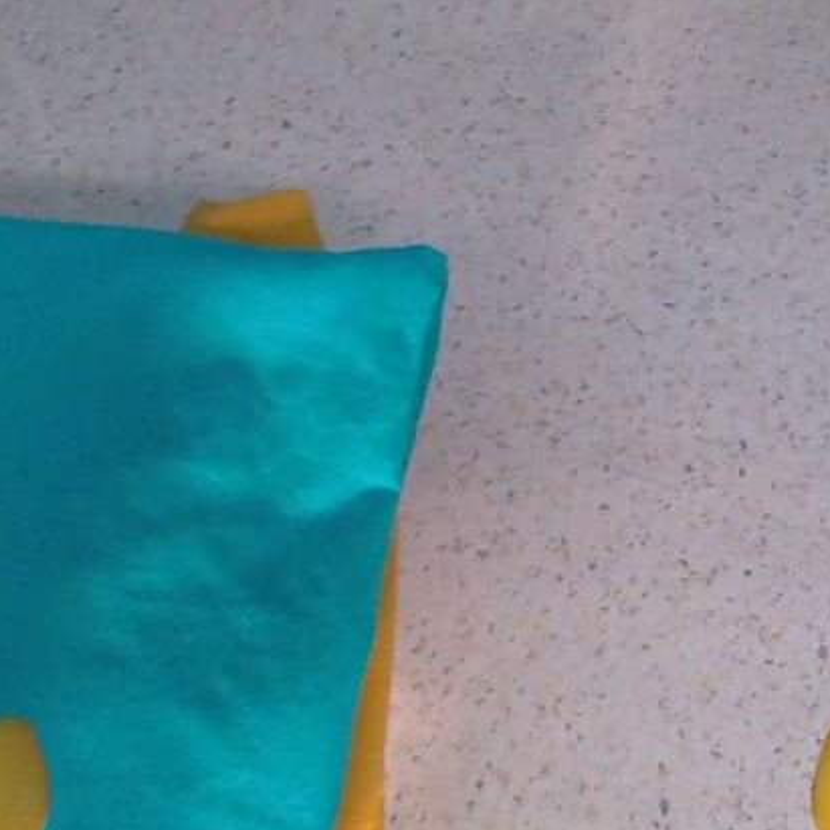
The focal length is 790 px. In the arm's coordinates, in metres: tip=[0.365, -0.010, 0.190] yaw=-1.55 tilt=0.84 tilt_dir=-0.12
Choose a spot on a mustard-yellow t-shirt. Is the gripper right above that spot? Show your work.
Mustard-yellow t-shirt: at (358, 824)
Spot straight below the gripper: (359, 768)
Offset right in the picture ≈ 0.001 m
Offset up in the picture ≈ -0.014 m
Picture right, in the arm's axes = (cos(yaw), sin(yaw)) = (cos(-1.55), sin(-1.55)) = (0.021, -1.000)
Picture up, in the arm's axes = (-sin(yaw), cos(yaw)) = (1.000, 0.021)
Move = offset right × picture right + offset up × picture up = 0.001 × (0.021, -1.000) + (-0.014) × (1.000, 0.021) = (-0.014, -0.001) m
New position = tip + move = (0.365, -0.010) + (-0.014, -0.001) = (0.351, -0.011) m
Distance to move = √((-0.014)² + (-0.001)²) = 0.014 m
Lined up (within 0.02 m)? 0.014 < 0.02, so yes
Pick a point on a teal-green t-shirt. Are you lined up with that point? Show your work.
Teal-green t-shirt: at (75, 522)
Spot straight below the gripper: (359, 768)
Offset right in the picture ≈ -0.068 m
Offset up in the picture ≈ 0.051 m
Picture right, in the arm's axes = (cos(yaw), sin(yaw)) = (cos(-1.55), sin(-1.55)) = (0.021, -1.000)
Picture up, in the arm's axes = (-sin(yaw), cos(yaw)) = (1.000, 0.021)
Move = offset right × picture right + offset up × picture up = -0.068 × (0.021, -1.000) + 0.051 × (1.000, 0.021) = (0.050, 0.069) m
New position = tip + move = (0.365, -0.010) + (0.050, 0.069) = (0.415, 0.059) m
Distance to move = √(0.050² + 0.069²) = 0.085 m
Lined up (within 0.02 m)? 0.085 ≥ 0.02, so no
